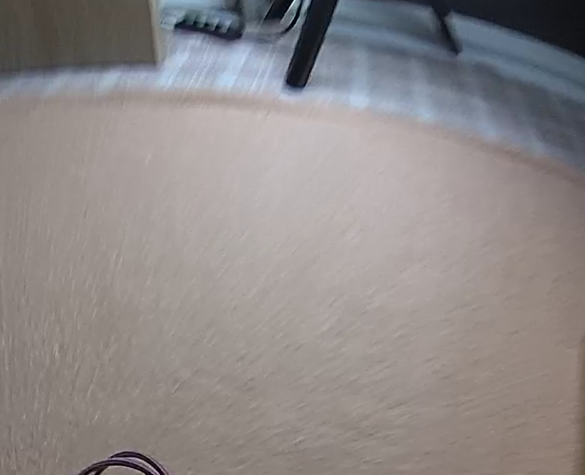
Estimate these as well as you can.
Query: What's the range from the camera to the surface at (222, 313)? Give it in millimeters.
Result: approximately 214 mm
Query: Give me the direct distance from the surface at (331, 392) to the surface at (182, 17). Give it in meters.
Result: approximately 0.402 m
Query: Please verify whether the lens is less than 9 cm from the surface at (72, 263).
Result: no
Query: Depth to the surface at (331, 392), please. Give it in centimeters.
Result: approximately 19.1 cm
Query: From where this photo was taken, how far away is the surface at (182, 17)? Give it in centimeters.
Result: approximately 45.2 cm
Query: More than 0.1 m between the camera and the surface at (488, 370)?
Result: yes
